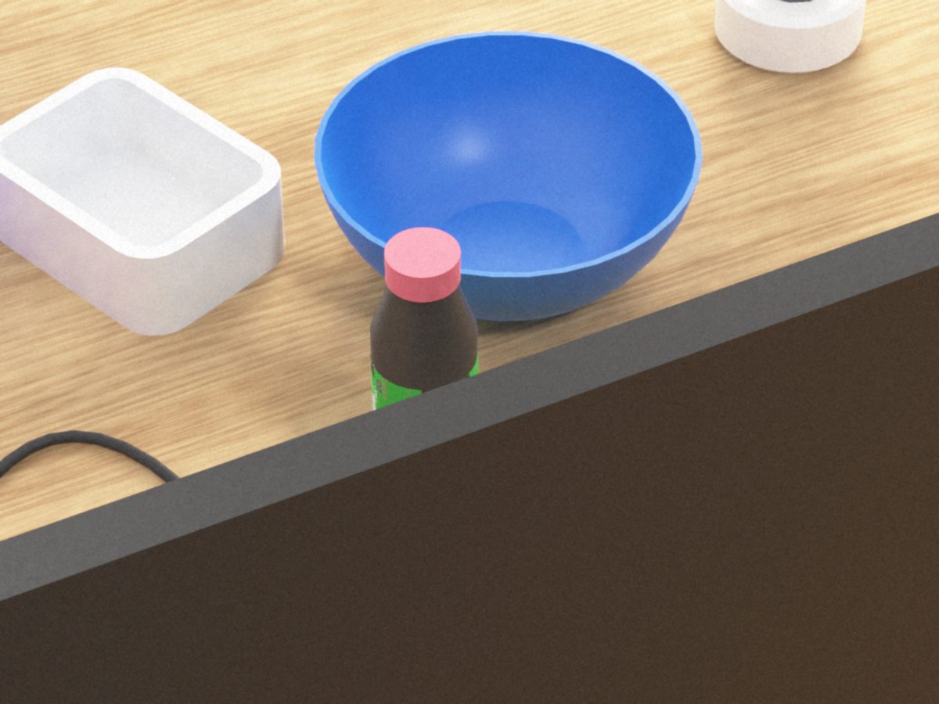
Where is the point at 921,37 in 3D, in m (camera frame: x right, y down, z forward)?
(0.228, -0.159, 1.477)

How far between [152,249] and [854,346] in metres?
0.502

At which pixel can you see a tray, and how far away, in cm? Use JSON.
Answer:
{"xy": [142, 196], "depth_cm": 138.3}

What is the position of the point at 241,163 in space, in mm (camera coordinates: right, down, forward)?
(-105, -86, 1345)

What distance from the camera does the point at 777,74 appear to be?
145.5 cm

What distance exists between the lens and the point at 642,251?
1.270 m

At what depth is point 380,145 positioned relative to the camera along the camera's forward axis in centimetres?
136.3

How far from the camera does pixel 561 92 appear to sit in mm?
1380

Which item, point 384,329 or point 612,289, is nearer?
point 384,329

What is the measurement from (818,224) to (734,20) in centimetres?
13.3

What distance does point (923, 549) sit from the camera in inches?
37.09

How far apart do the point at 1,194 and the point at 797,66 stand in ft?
1.305

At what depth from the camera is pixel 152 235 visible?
136.3cm

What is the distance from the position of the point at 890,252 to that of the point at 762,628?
0.460 feet

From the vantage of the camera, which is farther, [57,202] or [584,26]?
[584,26]

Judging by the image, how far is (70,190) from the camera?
1386 millimetres

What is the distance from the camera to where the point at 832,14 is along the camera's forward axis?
56.49 inches

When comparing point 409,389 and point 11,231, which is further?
point 11,231
